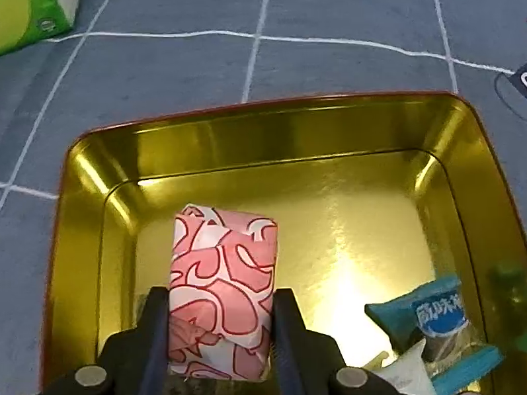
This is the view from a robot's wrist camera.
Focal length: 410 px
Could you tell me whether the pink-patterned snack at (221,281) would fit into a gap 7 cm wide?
yep
